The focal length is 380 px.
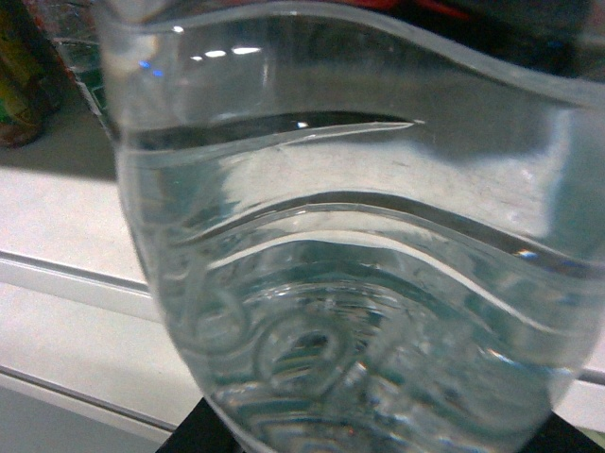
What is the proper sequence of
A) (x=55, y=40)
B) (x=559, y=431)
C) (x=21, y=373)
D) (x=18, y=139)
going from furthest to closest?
(x=21, y=373) > (x=18, y=139) > (x=55, y=40) > (x=559, y=431)

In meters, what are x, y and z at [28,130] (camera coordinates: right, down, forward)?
(-0.346, -0.128, 0.462)

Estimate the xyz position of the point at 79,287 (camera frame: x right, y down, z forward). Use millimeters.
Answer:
(-194, 45, 316)

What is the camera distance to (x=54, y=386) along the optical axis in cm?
54.3

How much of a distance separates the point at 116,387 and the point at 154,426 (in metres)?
0.105

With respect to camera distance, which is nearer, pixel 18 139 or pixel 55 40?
pixel 55 40

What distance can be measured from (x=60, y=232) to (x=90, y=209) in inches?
1.34

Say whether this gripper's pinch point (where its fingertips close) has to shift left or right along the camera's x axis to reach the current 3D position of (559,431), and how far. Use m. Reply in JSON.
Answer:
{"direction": "right", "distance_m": 0.031}

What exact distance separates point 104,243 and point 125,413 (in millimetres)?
287

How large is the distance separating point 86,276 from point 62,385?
1.066ft

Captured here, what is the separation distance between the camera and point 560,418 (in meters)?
0.065

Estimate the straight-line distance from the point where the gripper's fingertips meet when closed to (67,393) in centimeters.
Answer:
59.8

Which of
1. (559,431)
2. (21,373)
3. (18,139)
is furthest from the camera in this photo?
(21,373)

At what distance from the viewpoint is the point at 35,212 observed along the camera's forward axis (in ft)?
1.235

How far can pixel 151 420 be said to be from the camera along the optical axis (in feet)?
1.537

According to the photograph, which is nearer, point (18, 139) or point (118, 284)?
point (118, 284)

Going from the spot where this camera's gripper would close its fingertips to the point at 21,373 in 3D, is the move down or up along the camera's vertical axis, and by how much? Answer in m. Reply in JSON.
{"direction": "down", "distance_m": 0.183}

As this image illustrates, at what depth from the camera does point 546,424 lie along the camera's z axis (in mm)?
63

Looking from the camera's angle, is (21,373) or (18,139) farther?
(21,373)

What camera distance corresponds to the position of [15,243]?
0.347 m

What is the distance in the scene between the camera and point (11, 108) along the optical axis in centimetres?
44.1

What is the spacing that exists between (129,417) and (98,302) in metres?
0.256

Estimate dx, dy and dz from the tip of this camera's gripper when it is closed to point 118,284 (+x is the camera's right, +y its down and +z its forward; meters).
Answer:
(-0.165, 0.018, 0.205)

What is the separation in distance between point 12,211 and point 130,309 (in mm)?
192

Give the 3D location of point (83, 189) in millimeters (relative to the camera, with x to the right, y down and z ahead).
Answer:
(-239, -48, 397)

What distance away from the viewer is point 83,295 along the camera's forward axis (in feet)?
1.053

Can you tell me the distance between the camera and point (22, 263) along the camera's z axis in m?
0.336
